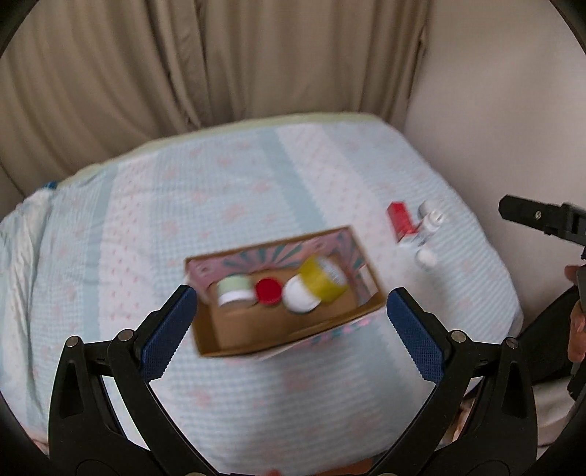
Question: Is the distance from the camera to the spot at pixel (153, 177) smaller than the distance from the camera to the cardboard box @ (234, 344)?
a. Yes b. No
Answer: b.

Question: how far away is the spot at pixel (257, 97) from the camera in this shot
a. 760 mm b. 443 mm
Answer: a.

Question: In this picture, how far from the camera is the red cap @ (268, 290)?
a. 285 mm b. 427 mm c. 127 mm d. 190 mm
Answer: b.

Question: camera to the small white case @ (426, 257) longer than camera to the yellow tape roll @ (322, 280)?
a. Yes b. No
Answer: a.

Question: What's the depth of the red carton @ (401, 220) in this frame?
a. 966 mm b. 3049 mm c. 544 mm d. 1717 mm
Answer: c.

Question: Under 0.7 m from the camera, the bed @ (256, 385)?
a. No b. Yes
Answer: b.

